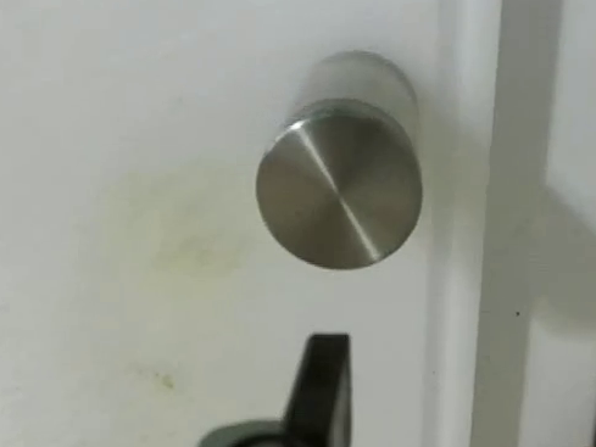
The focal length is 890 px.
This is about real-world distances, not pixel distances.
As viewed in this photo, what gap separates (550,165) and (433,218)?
64 millimetres

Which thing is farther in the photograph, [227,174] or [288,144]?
[227,174]

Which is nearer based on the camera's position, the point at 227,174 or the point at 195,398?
the point at 227,174

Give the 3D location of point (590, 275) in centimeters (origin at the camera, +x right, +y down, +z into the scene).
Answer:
(12.9, 2.3, 38.1)

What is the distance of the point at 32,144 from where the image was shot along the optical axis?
0.347 m

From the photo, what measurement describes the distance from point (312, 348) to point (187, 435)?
0.255m

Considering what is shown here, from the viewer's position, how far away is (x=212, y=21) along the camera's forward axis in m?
0.322

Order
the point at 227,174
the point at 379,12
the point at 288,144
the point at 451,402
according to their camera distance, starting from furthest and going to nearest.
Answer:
1. the point at 451,402
2. the point at 227,174
3. the point at 379,12
4. the point at 288,144

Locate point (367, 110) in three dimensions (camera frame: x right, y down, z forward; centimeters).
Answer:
(1.9, -3.0, 23.8)

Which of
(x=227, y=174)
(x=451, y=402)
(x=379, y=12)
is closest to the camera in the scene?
(x=379, y=12)

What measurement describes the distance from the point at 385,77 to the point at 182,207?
0.314 ft

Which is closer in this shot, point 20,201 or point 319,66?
point 319,66

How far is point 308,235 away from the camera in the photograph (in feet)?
0.798

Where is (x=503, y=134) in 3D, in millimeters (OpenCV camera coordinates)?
(85, -37, 364)

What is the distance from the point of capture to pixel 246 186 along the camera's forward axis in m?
0.342

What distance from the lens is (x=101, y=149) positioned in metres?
0.344

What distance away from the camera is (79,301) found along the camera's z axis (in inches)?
14.51

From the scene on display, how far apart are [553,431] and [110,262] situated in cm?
21.8

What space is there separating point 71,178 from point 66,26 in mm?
56

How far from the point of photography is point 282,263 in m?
0.352

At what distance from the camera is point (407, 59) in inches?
12.56

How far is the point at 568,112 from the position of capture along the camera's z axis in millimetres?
357

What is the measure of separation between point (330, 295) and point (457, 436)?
0.282ft
